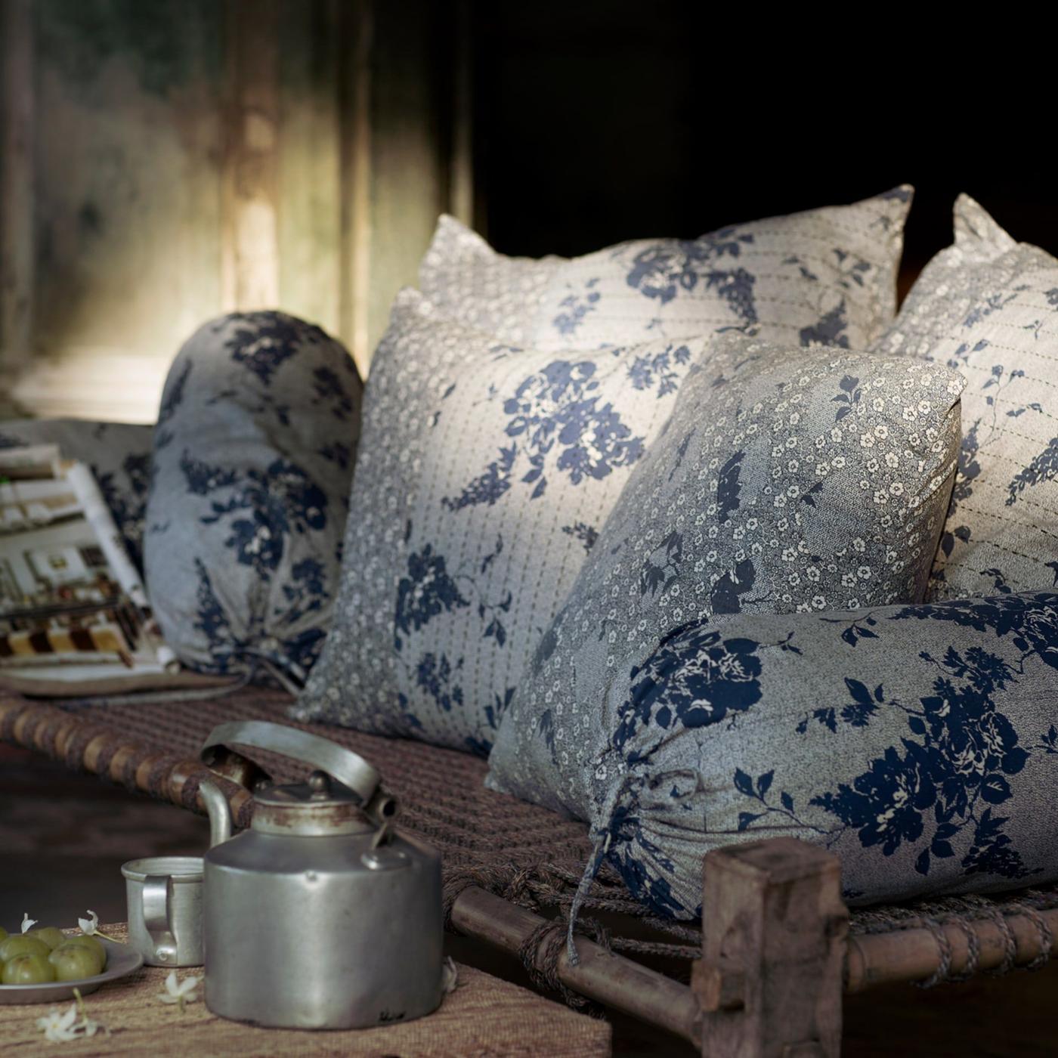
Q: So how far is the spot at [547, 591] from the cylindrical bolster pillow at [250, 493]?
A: The distance separating the spot at [547, 591] and the cylindrical bolster pillow at [250, 493] is roughly 2.2 feet.
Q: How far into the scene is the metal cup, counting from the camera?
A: In camera coordinates, the metal cup has a depth of 5.2 feet.
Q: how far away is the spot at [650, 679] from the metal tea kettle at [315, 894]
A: The metal tea kettle at [315, 894] and the spot at [650, 679] are 1.0 feet apart.
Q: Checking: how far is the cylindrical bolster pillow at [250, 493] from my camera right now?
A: The distance between the lens and the cylindrical bolster pillow at [250, 493] is 8.9 feet.
